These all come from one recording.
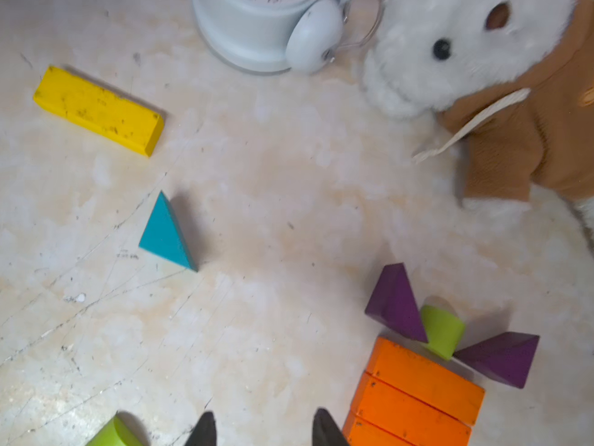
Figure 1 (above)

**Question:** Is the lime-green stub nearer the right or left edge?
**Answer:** right

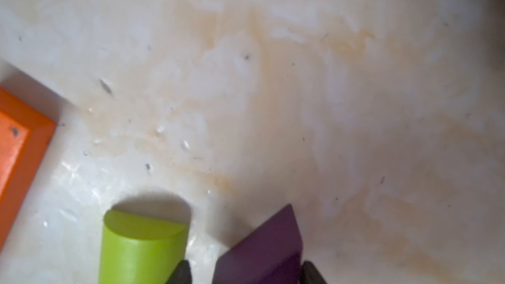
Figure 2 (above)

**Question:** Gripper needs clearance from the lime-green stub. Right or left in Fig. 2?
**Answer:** right

